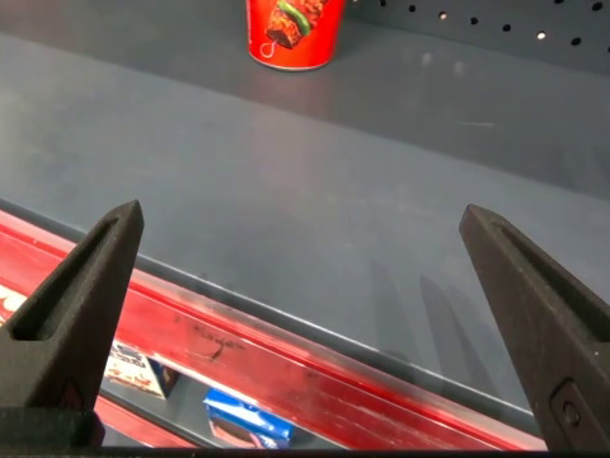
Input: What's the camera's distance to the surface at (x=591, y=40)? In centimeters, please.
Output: Around 38 centimeters.
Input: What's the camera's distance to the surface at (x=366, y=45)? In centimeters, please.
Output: Around 38 centimeters.
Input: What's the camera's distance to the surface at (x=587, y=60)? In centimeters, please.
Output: Around 39 centimeters.
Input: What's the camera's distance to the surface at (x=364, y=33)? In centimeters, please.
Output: Around 40 centimeters.
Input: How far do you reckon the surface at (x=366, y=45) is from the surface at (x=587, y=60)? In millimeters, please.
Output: Around 198 millimeters.
